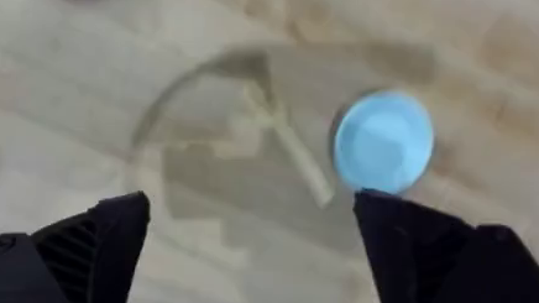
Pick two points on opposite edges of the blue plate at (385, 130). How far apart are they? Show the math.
Physical size ≈ 8.0 cm
Edge pixels: (334, 142), (433, 142)
Size in pixels = 433 - 334 = 99 px
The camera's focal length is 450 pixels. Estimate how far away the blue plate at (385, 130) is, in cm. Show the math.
Distance from the camera = focal length * physical size / size in pixels = 450 * 8.0 / 99 = 36.4 cm
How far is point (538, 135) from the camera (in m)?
0.380
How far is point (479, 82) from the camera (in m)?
0.366
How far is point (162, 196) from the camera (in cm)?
36.4
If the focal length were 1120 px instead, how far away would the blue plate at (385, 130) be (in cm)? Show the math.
Distance from the camera = focal length * physical size / size in pixels = 1120 * 8.0 / 99 = 90.5 cm
